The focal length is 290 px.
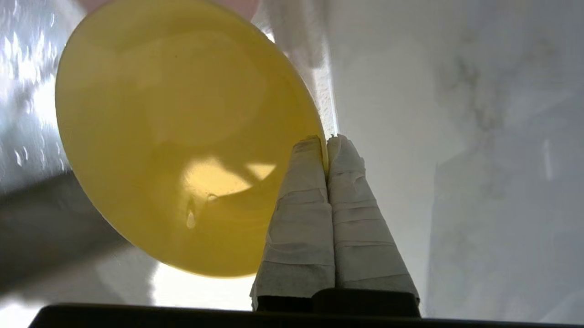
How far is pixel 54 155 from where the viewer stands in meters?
0.416

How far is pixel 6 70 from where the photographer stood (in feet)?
1.184

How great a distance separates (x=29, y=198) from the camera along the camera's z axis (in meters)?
0.423
